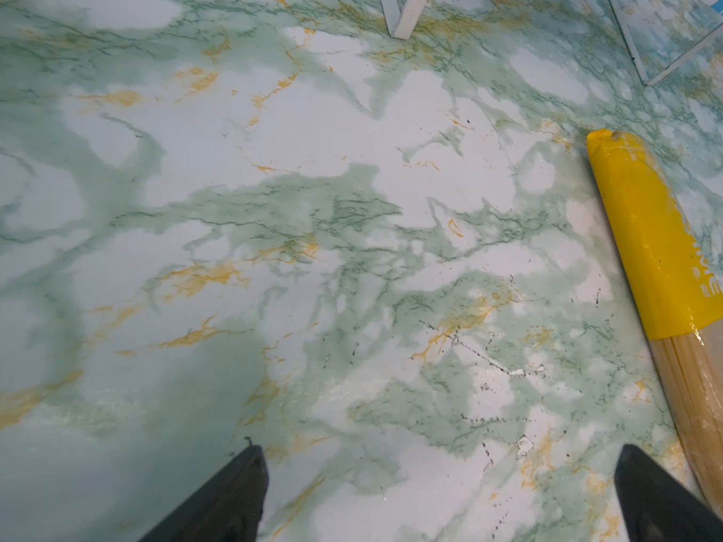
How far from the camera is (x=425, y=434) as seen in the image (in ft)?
0.563

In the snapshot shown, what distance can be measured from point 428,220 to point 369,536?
14.4 centimetres

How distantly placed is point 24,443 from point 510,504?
0.191 metres

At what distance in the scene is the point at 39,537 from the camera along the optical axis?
13.8 centimetres

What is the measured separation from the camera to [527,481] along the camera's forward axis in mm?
177

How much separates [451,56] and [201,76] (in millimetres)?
157

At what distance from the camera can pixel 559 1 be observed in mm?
300

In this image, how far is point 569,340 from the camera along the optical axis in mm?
206

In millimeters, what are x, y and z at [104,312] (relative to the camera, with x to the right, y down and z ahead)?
(-92, 14, 157)

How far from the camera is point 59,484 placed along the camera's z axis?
0.142 m

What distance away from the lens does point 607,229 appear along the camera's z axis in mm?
241

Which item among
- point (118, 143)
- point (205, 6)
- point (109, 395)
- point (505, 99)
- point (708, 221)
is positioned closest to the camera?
point (109, 395)

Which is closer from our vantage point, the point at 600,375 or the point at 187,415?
the point at 187,415

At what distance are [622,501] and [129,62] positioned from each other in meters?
0.243

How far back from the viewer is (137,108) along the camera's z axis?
0.589 feet

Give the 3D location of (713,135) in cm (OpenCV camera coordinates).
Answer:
(40.1, -14.5, 32.8)

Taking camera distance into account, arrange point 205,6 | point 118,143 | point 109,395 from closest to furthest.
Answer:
point 109,395 → point 118,143 → point 205,6

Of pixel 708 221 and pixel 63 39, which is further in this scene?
pixel 708 221

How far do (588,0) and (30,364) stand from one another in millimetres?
476

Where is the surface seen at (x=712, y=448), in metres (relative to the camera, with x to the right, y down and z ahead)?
(0.224, 0.109, 0.190)

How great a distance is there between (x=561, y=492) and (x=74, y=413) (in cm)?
21.6

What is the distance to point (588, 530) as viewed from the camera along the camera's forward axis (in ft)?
0.582
